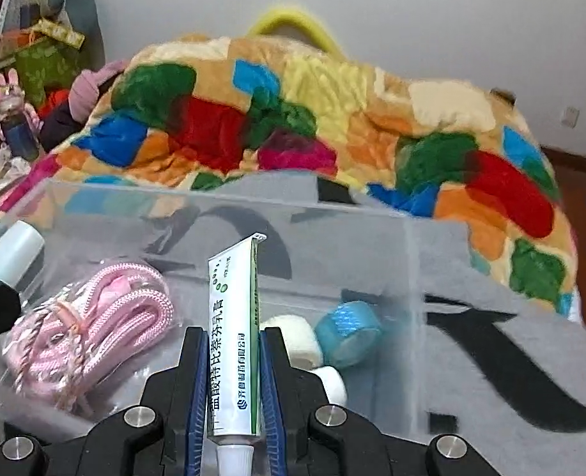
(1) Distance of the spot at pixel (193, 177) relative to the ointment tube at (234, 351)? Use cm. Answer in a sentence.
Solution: I'd say 54.6 centimeters.
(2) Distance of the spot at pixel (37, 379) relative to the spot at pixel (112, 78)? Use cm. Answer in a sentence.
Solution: I'd say 81.6 centimeters.
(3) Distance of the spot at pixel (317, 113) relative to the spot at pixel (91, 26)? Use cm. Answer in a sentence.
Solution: I'd say 131.0 centimeters.
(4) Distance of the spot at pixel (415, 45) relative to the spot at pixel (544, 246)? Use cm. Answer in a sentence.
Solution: I'd say 124.0 centimeters.
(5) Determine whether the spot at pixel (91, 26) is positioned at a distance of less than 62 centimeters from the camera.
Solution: no
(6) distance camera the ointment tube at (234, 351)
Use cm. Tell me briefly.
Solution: 11.2 centimeters.
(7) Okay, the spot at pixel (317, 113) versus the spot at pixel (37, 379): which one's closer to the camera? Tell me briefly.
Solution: The spot at pixel (37, 379), by the look of it.
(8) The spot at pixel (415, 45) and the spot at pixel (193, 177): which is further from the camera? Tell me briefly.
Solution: The spot at pixel (415, 45), by depth.
